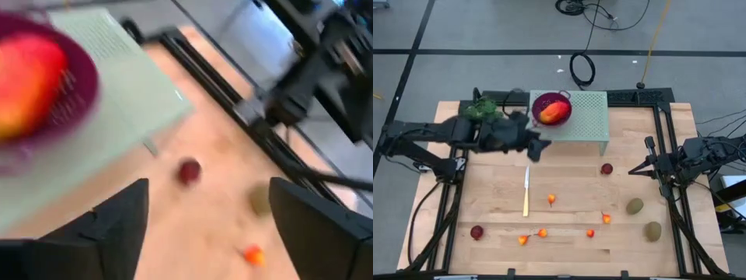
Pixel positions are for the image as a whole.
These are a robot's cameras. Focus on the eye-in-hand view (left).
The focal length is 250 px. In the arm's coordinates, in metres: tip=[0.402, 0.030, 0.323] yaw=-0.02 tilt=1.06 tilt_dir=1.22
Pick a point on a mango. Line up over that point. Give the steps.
Mango: at (4, 78)
Going straight down, the gripper lands at: (75, 279)
Error right in the image ≈ -0.119 m
Error up in the image ≈ 0.113 m
Image right, in the arm's axes = (cos(yaw), sin(yaw)) = (cos(-0.02), sin(-0.02)) = (1.000, -0.020)
Image up, in the arm's axes = (-sin(yaw), cos(yaw)) = (0.020, 1.000)
Move = error right × image right + error up × image up = -0.119 × (1.000, -0.020) + 0.113 × (0.020, 1.000) = (-0.117, 0.115) m
Goal = tip + move = (0.402, 0.030) + (-0.117, 0.115) = (0.285, 0.145) m
Distance to move = √((-0.117)² + 0.115²) = 0.164 m
Lined up before the move (within 0.02 m)? 0.164 ≥ 0.02, so no
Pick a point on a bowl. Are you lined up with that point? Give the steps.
Bowl: at (82, 81)
Going straight down, the gripper lands at: (75, 279)
Error right in the image ≈ -0.064 m (measured in the arm's xy plane; from this camera angle, the point appears right of the landing spot)
Error up in the image ≈ 0.147 m
Image right, in the arm's axes = (cos(yaw), sin(yaw)) = (cos(-0.02), sin(-0.02)) = (1.000, -0.020)
Image up, in the arm's axes = (-sin(yaw), cos(yaw)) = (0.020, 1.000)
Move = error right × image right + error up × image up = -0.064 × (1.000, -0.020) + 0.147 × (0.020, 1.000) = (-0.061, 0.148) m
Goal = tip + move = (0.402, 0.030) + (-0.061, 0.148) = (0.341, 0.178) m
Distance to move = √((-0.061)² + 0.148²) = 0.160 m
Lined up (within 0.02 m)? 0.160 ≥ 0.02, so no
